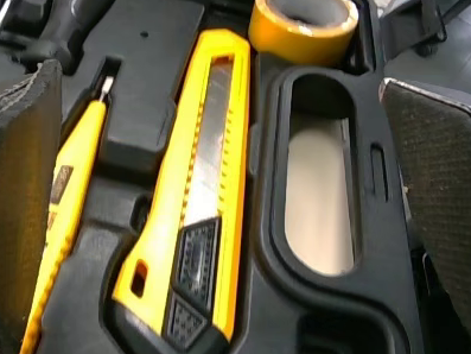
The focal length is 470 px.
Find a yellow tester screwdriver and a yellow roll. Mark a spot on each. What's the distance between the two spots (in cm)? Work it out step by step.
Yellow tester screwdriver: at (173, 296), depth ≈ 13.4 cm
Yellow roll: at (303, 23), depth ≈ 22.3 cm
Gap in the image plane ≈ 11.3 cm
Depth gap = 22.3 − 13.4 = 8.9 cm
Total distance = √(gap in the image plane² + depth gap²) = √(11.3² + 8.9²) = 14.4 cm
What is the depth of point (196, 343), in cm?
12.7
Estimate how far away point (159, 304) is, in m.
0.132
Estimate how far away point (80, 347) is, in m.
0.124
